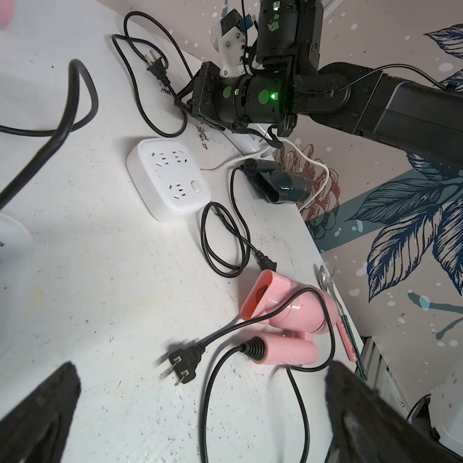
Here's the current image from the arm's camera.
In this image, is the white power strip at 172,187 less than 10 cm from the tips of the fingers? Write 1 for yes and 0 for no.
0

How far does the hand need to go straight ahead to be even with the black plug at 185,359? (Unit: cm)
Around 10.0 cm

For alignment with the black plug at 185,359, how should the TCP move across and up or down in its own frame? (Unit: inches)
Left 0.6 in, down 4.8 in

